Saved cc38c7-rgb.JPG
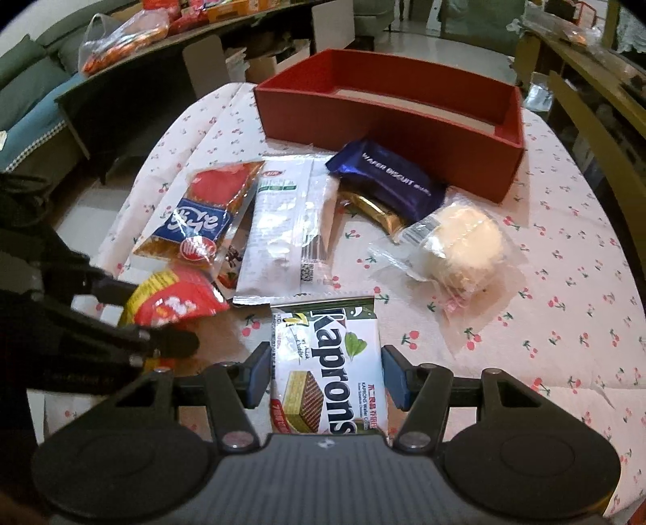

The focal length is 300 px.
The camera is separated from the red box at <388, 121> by 245 mm.
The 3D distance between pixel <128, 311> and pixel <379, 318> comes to 171 mm.
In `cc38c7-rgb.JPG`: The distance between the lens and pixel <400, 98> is 374 mm.
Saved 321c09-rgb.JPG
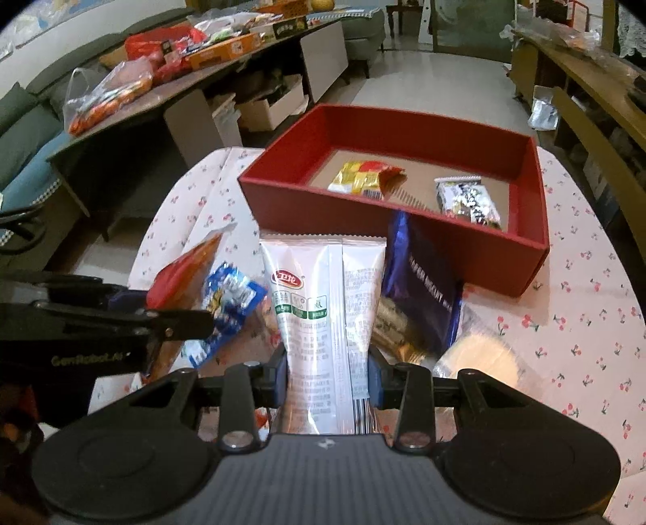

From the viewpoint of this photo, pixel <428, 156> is 350 mm away.
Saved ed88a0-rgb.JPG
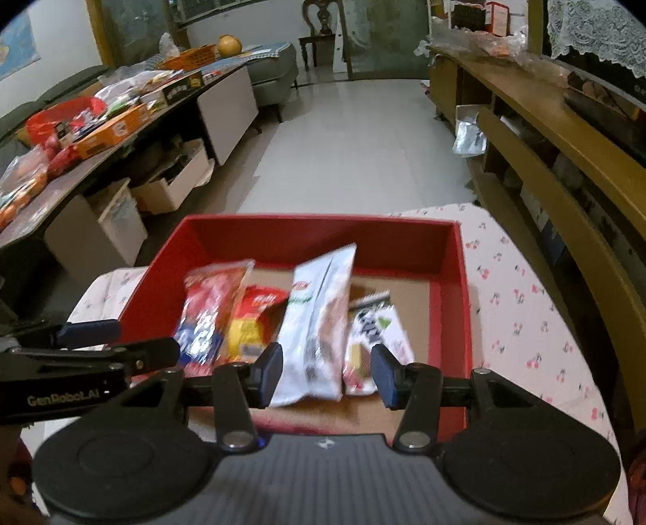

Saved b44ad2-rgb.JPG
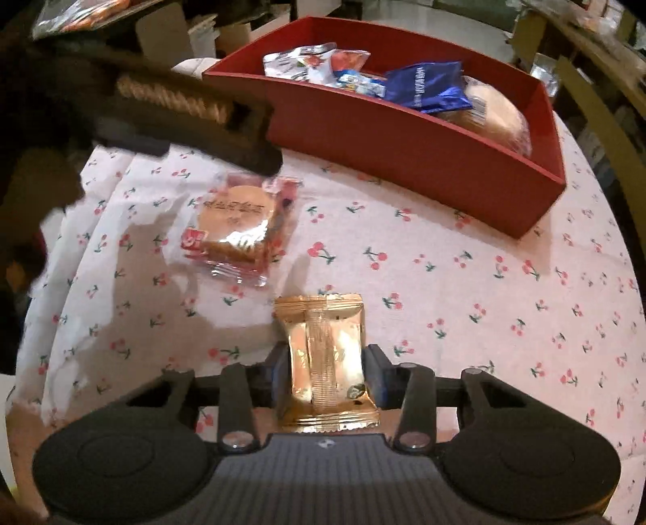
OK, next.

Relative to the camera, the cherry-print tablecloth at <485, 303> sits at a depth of 178 mm.
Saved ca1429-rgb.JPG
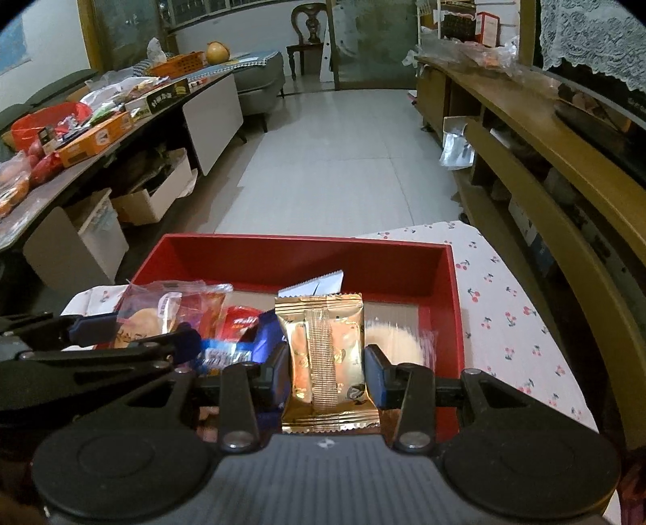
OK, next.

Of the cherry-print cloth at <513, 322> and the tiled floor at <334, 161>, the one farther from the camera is the tiled floor.
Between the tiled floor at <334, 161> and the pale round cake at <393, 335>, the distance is 1053 mm.
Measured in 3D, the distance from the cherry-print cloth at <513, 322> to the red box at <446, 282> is 108 mm.
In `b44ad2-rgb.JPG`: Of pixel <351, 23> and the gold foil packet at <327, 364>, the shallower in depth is the gold foil packet at <327, 364>.
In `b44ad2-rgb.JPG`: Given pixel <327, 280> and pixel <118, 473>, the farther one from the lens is pixel <327, 280>.
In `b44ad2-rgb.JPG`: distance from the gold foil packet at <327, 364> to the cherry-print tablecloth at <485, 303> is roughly 113 mm
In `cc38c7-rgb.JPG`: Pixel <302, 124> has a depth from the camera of 295 mm.
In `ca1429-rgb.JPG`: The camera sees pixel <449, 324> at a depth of 203 mm.
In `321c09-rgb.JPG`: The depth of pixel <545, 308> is 217 mm.
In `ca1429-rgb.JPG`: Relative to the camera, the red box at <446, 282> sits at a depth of 221 mm.
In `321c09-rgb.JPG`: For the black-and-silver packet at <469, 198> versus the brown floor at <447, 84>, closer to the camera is the black-and-silver packet.
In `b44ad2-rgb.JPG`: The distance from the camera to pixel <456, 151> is 163 mm.
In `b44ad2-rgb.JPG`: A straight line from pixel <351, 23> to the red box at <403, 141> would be 215 mm long.
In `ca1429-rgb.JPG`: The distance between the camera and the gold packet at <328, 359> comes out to 141 mm.
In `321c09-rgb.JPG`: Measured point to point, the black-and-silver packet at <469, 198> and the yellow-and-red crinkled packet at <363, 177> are 116 mm apart.
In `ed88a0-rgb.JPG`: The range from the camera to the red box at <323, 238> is 286 mm.
